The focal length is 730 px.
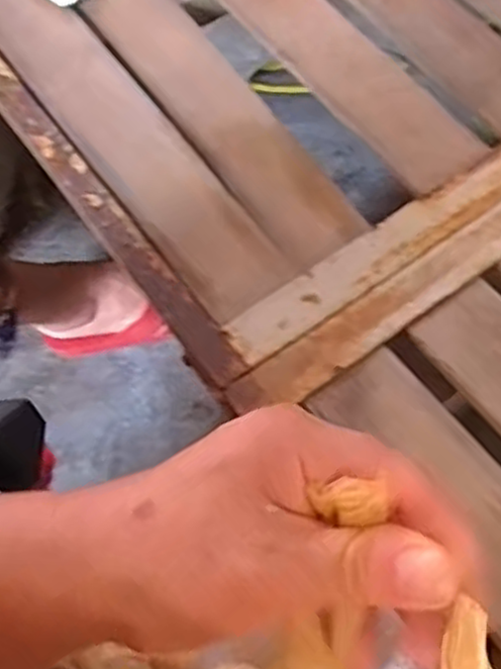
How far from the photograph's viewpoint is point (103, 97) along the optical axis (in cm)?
52.6

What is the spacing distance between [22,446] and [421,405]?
20.1cm

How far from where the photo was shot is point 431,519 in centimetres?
20.8

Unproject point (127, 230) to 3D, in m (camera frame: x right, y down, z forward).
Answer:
(-0.074, -0.065, 0.479)

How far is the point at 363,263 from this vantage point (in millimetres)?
440

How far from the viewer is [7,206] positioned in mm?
880

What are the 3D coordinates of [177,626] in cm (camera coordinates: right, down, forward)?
(-2.0, 8.3, 21.2)

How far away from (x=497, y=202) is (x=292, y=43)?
201 millimetres

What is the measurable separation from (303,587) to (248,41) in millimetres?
842

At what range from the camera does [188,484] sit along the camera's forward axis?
0.721ft

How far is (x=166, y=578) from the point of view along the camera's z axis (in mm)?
209

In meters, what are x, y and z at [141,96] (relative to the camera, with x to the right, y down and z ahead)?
(-0.072, -0.165, 0.531)

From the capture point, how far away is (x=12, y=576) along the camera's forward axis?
22.8cm

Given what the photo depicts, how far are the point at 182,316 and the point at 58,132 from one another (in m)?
0.172

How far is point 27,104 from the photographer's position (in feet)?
1.760

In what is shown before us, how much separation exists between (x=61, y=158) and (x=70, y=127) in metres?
0.026

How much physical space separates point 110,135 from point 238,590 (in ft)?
1.250

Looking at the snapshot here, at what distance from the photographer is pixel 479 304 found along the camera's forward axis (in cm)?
41.8
